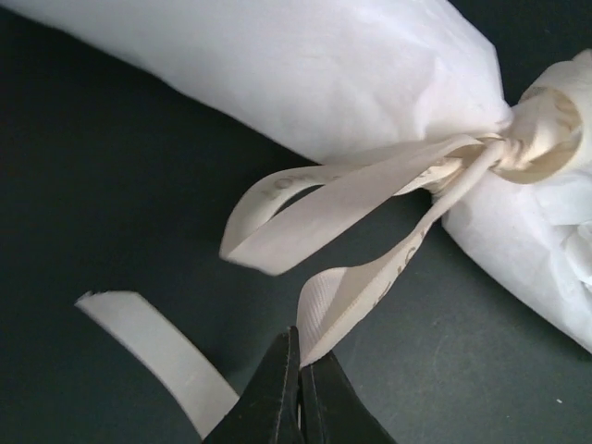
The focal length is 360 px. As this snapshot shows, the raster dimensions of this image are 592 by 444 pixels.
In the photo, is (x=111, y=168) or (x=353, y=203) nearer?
(x=353, y=203)

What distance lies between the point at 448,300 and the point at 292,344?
15.4cm

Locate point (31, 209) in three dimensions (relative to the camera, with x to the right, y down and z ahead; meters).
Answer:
(-0.146, -0.009, 0.197)

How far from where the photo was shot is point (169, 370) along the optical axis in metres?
0.191

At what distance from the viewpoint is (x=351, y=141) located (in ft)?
0.531

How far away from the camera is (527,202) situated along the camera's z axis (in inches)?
6.81

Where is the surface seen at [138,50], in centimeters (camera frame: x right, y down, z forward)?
(-7.2, -7.9, 16.3)

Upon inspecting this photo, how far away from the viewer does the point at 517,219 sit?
0.574 ft

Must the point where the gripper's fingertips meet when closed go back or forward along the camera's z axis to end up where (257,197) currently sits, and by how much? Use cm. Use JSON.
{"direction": "forward", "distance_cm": 8.9}

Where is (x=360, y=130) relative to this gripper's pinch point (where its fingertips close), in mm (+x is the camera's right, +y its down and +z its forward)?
(27, -74, 62)

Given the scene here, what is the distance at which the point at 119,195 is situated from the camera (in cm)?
20.1

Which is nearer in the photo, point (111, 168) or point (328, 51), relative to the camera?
point (328, 51)

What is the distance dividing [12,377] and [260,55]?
0.205m

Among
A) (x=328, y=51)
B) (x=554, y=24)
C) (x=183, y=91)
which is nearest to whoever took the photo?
(x=328, y=51)

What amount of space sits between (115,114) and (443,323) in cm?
22.2

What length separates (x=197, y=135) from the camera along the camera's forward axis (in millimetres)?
207

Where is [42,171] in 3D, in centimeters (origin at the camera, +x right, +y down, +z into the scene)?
(-14.2, -3.0, 19.9)

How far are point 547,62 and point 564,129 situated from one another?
0.111 meters

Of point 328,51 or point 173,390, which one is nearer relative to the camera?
point 328,51

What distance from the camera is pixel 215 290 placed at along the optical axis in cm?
19.9

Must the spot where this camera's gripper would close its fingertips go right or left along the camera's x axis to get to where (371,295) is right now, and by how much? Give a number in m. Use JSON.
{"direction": "right", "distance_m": 0.021}

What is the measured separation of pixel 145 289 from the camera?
0.196 m

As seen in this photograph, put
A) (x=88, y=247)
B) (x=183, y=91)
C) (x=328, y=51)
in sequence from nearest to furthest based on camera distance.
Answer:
(x=328, y=51) → (x=183, y=91) → (x=88, y=247)

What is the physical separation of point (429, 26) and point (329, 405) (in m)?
0.151

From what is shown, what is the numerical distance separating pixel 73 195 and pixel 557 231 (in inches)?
10.08

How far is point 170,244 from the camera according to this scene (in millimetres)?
200

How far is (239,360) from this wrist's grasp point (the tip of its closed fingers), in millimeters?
113
